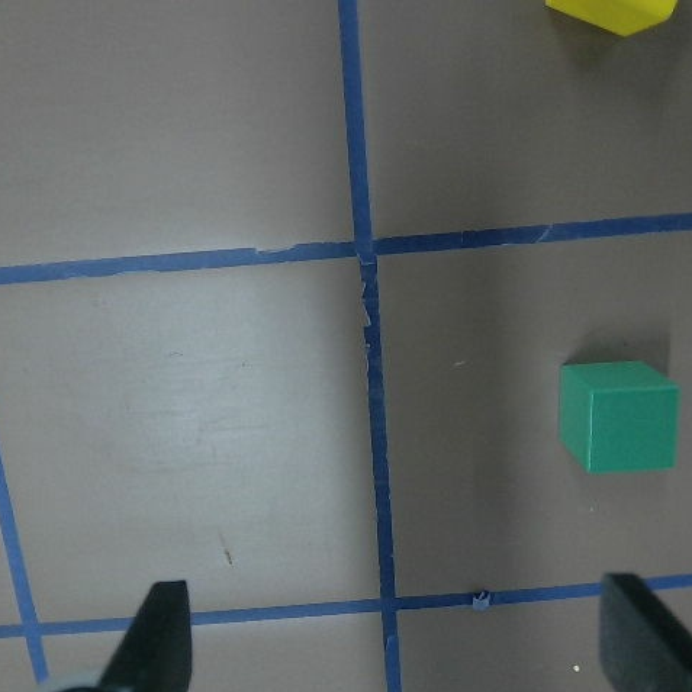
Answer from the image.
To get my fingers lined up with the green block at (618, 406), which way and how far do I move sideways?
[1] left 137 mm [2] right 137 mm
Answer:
[2]
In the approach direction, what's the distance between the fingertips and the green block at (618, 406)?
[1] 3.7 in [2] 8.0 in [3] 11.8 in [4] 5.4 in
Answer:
[2]
